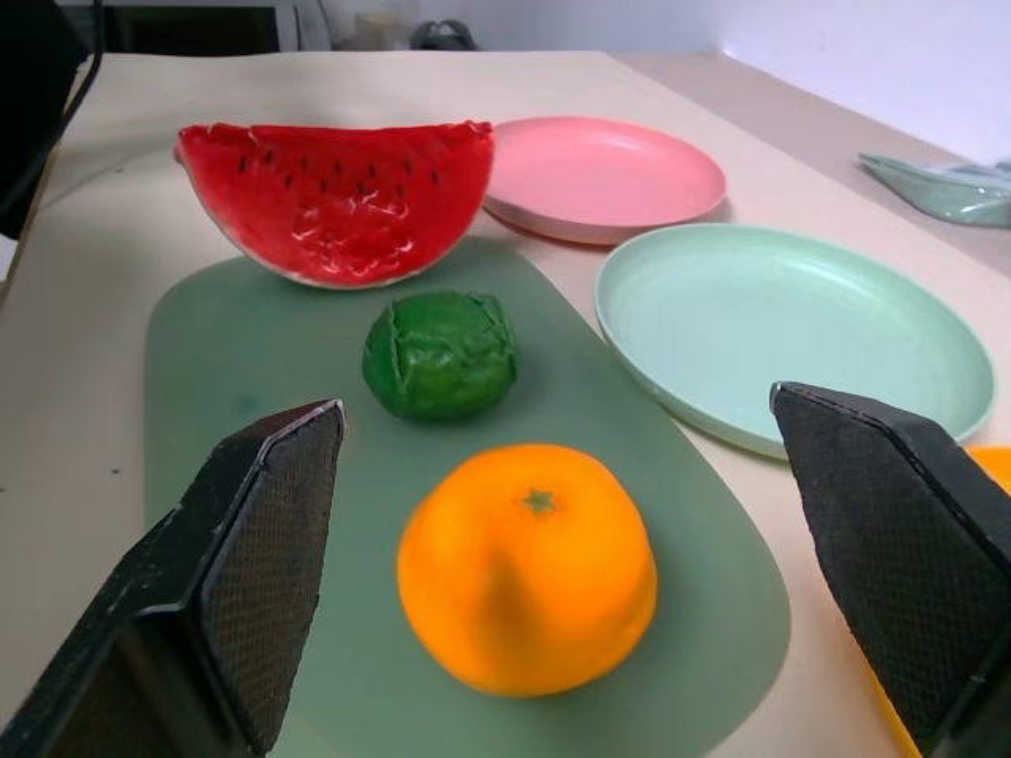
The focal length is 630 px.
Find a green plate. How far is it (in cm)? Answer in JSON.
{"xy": [717, 311], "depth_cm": 34.5}
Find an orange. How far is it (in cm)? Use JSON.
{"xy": [528, 569], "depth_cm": 15.7}
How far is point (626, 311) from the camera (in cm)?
33.6
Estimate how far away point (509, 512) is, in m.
0.166
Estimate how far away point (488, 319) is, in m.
0.255
